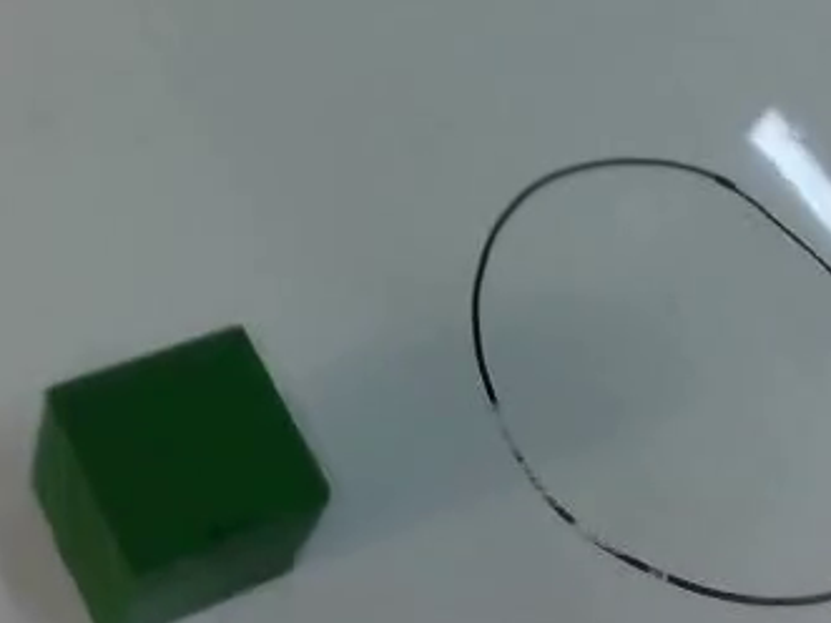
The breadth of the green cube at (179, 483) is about 0.065 m.
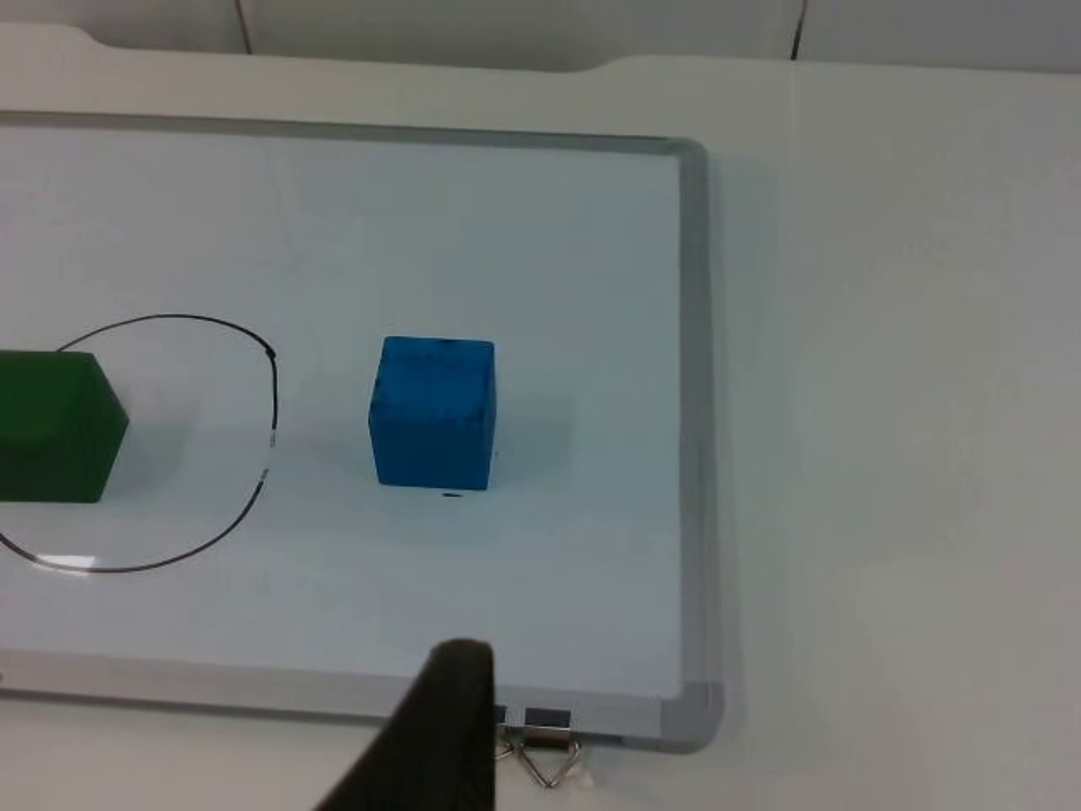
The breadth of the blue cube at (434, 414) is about 0.054 m.
